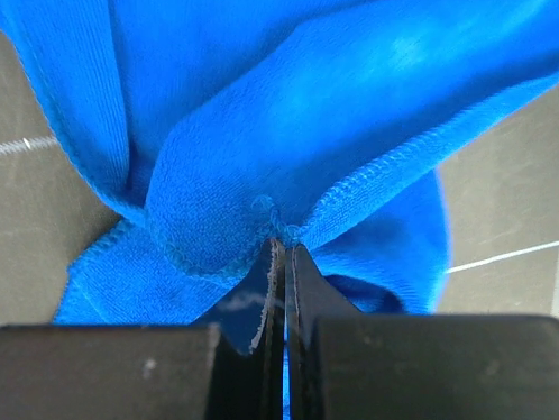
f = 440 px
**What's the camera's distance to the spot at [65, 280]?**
The depth is 20.8 cm.

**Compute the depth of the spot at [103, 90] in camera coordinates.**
16.4 cm.

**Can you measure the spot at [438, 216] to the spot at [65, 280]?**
Approximately 17.7 cm.

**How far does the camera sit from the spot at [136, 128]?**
The camera is 18.1 cm from the spot at [136, 128].

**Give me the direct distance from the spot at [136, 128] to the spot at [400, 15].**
Looks like 11.9 cm.

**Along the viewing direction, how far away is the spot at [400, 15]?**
The depth is 18.1 cm.

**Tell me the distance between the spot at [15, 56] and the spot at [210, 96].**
They're about 7.6 cm apart.

